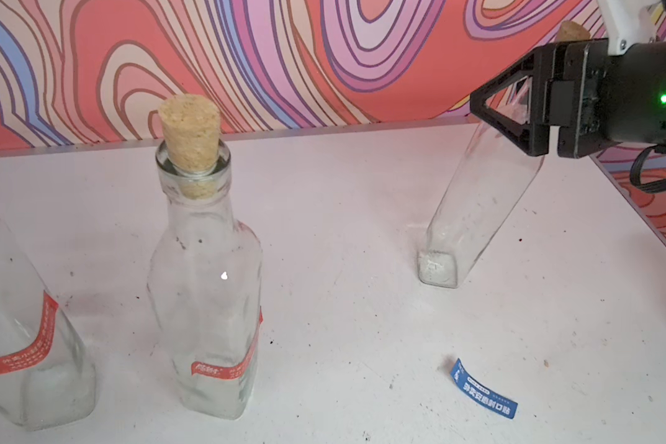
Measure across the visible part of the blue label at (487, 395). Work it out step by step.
Physical span ≈ 7.6 cm
Opposite edges: (451, 368), (514, 416)
Span in the image = √((514 - 451)² + (416 - 368)²) = 79 px
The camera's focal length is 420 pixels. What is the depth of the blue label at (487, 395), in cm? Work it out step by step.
Distance from the camera = focal length × physical span / span in the image = 420 × 7.6 / 79 = 40.4 cm
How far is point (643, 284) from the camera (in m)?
0.574
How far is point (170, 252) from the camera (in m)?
0.209
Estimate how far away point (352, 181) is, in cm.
56.8
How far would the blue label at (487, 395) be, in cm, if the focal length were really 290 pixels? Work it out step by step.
Distance from the camera = focal length × physical span / span in the image = 290 × 7.6 / 79 = 27.9 cm
